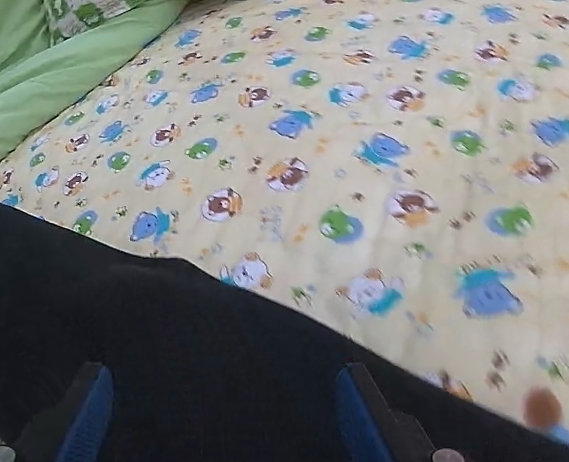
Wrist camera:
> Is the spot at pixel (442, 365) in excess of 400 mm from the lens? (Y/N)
N
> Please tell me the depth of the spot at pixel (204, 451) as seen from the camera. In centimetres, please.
approx. 17.1 cm
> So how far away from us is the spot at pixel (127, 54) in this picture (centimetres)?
approx. 52.8 cm
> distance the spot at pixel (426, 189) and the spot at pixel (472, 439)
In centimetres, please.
approx. 16.2 cm
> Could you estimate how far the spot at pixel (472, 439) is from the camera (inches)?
approx. 5.7 in
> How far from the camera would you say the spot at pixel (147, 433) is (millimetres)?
approx. 182 mm
